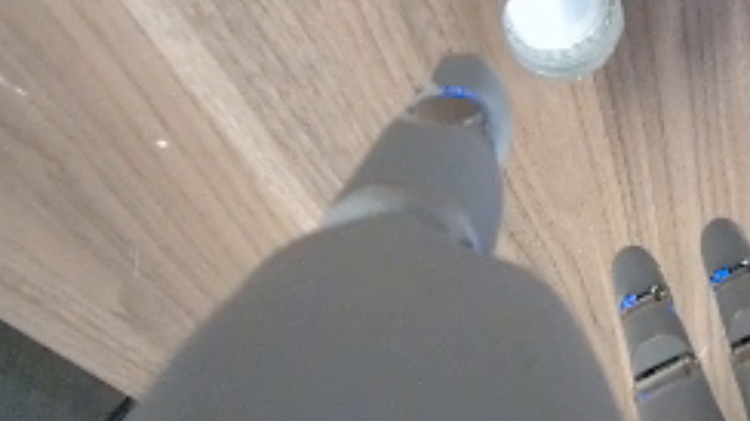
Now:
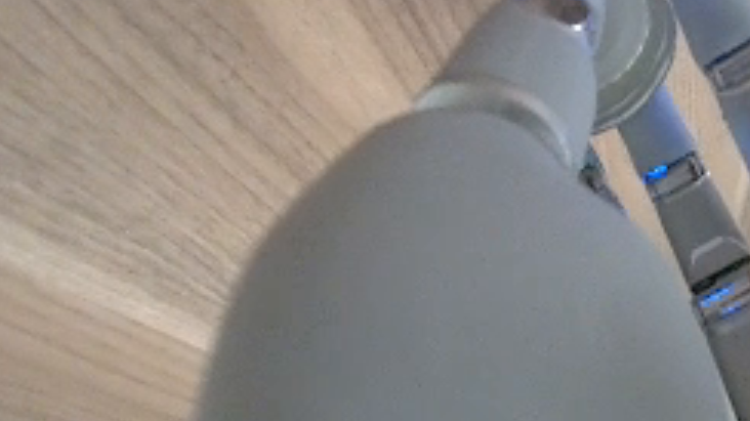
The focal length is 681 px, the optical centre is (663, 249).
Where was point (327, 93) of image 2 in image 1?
[513, 91]
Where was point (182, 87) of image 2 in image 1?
[409, 49]
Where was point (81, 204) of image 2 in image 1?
[308, 123]
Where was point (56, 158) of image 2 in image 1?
[305, 78]
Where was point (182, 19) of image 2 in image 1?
out of view
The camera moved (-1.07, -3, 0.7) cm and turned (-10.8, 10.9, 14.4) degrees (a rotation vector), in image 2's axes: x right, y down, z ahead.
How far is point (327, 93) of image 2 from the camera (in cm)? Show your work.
Same point in image 1: (513, 91)
Lens distortion: small, but non-square pixels can throw off triangulation
Depth ≈ 20.2 cm
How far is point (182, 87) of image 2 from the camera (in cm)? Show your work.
Same point in image 1: (409, 49)
Lens distortion: small, but non-square pixels can throw off triangulation
Depth ≈ 17.3 cm
